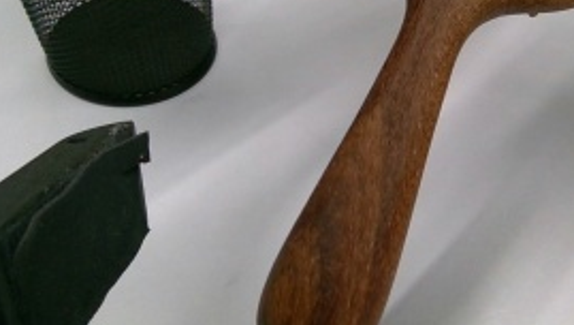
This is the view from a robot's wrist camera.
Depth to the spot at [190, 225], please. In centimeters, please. 20 centimeters.
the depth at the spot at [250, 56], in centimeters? 26 centimeters.
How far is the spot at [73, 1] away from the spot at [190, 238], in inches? 4 inches.
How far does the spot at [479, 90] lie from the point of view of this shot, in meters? 0.25 meters.
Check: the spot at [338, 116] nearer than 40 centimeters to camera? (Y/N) Y.
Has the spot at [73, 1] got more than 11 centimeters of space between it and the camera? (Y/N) Y.
